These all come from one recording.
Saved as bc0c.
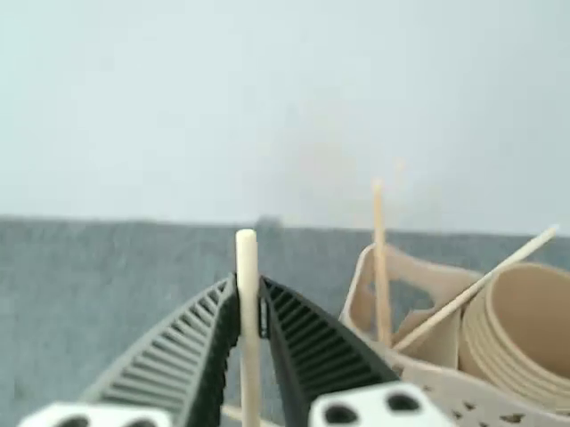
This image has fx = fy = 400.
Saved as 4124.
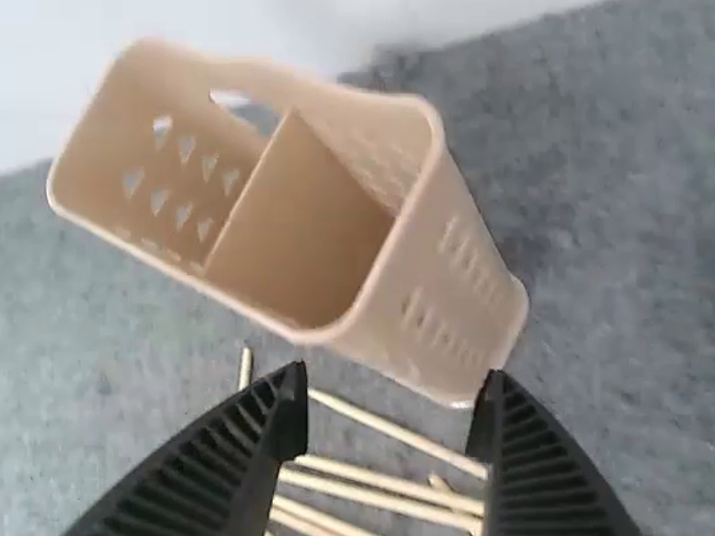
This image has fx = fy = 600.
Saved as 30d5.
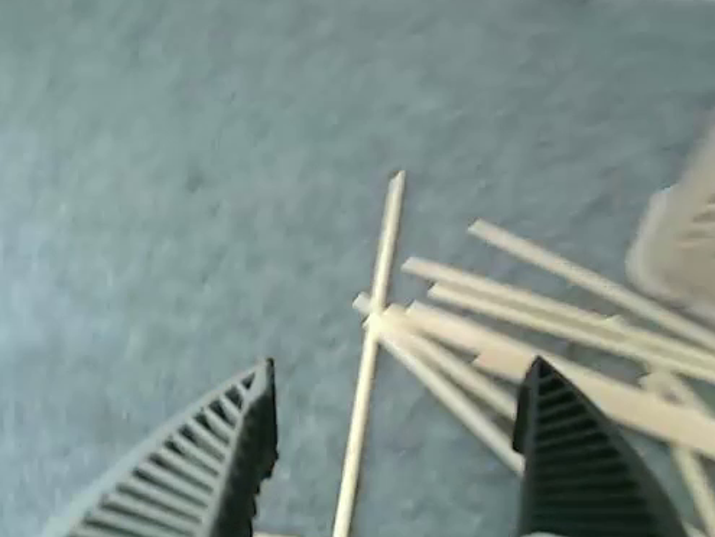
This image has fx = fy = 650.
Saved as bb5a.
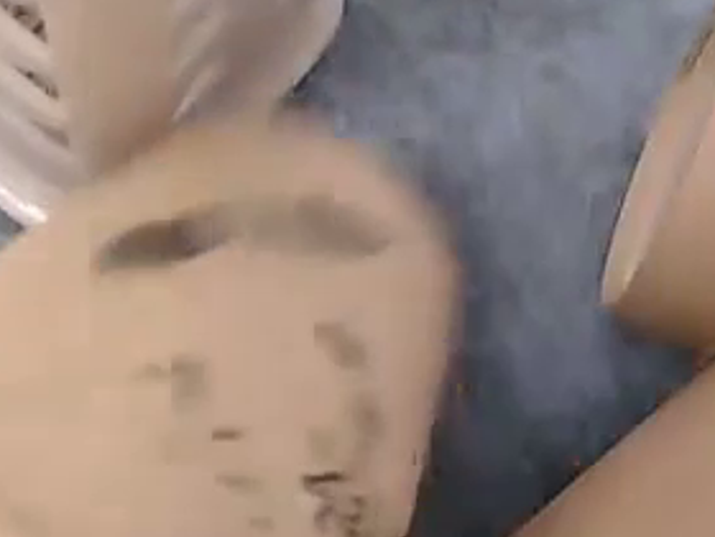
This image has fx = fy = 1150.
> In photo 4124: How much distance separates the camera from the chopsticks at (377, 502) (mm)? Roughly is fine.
about 295 millimetres
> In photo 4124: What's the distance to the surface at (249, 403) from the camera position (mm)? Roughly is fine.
about 113 millimetres
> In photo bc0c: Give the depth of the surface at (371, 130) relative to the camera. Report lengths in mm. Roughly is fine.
about 453 millimetres
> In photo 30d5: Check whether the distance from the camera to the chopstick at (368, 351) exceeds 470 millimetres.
no
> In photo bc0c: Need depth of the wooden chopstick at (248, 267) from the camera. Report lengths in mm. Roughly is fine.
about 127 millimetres
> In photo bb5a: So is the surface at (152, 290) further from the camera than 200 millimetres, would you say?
no
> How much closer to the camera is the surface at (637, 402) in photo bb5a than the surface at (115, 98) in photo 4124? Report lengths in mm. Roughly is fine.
70 millimetres
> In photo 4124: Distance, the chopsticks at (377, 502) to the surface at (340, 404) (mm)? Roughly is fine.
about 53 millimetres
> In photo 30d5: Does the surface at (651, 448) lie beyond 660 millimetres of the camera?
no
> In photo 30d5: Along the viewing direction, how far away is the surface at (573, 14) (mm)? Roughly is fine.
about 416 millimetres
